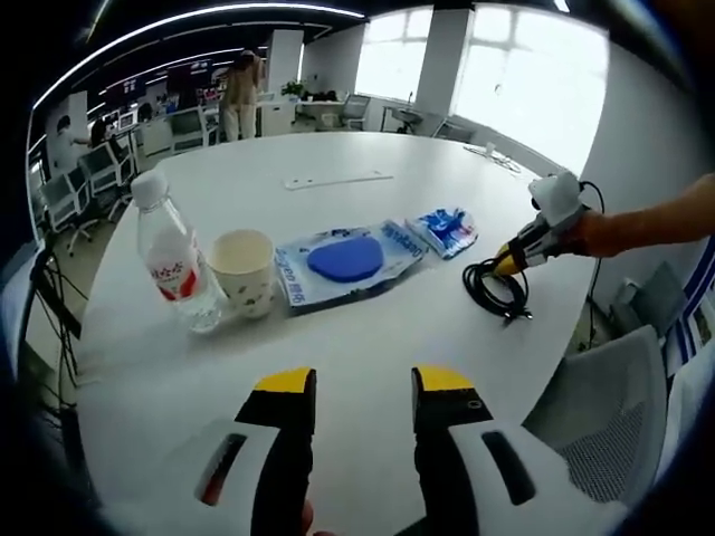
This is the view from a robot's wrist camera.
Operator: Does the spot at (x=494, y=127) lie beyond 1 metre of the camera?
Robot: yes
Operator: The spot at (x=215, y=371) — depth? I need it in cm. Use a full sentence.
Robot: The z-distance from the camera to the spot at (x=215, y=371) is 18.1 centimetres.
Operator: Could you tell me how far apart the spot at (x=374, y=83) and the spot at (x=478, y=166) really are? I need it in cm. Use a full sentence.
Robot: A straight line from the spot at (x=374, y=83) to the spot at (x=478, y=166) would be 363.0 centimetres long.
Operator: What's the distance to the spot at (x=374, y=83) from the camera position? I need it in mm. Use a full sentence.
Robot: The spot at (x=374, y=83) lies at roughly 3266 millimetres from the camera.
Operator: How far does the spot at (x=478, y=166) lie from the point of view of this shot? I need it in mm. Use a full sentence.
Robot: The estimated depth of the spot at (x=478, y=166) from the camera is 952 millimetres.
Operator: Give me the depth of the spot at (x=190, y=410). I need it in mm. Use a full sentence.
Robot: The spot at (x=190, y=410) appears at a camera distance of 144 millimetres.
